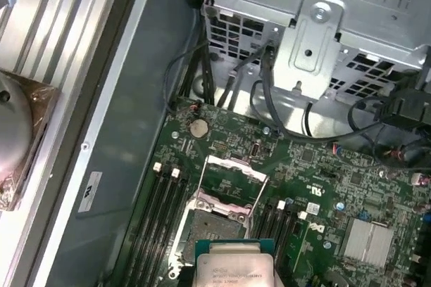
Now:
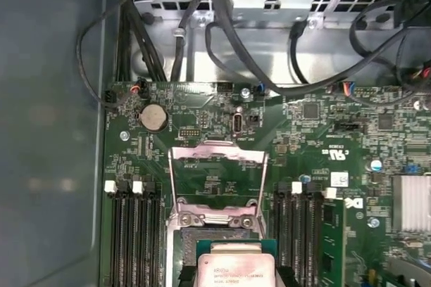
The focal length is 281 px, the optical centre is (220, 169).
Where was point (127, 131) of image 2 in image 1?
[177, 132]
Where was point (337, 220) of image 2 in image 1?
[301, 233]
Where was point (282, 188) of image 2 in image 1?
[272, 202]
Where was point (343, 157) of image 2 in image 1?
[319, 194]
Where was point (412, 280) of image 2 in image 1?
[335, 284]
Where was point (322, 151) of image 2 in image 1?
[307, 186]
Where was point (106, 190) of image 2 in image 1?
[154, 168]
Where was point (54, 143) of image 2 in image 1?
[138, 130]
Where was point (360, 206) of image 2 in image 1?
[322, 231]
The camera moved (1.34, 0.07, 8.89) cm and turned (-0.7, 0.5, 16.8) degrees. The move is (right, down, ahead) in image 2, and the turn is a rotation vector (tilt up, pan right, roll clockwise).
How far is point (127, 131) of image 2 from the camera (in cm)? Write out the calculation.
Match in image 1: (177, 132)
Lens distortion: small
With the camera's turn undone = (177, 132) rotated by (0.7, -0.5, -16.8) degrees = (165, 143)
Shift in x = 165 - 127 = 38 px
Pixels from centre = 165 - 220 = -55 px
Depth = (focal length * move right - pixels from centre * move ahead) / shift = (281 * 1.34 - (-55) * 8.89) / 38 = (376.54 - (-488.95)) / 38 = 865.49 / 38 = 22.8 cm
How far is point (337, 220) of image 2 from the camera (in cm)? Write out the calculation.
Match in image 1: (301, 233)
Lens distortion: small
With the camera's turn undone = (301, 233) rotated by (0.7, -0.5, -16.8) degrees = (313, 204)
Shift in x = 313 - 337 = -24 px
Pixels from centre = 313 - 220 = 93 px
Depth = (focal length * move right - pixels from centre * move ahead) / shift = (281 * 1.34 - 93 * 8.89) / (-24) = (376.54 - 826.77) / (-24) = -450.23 / (-24) = 18.8 cm
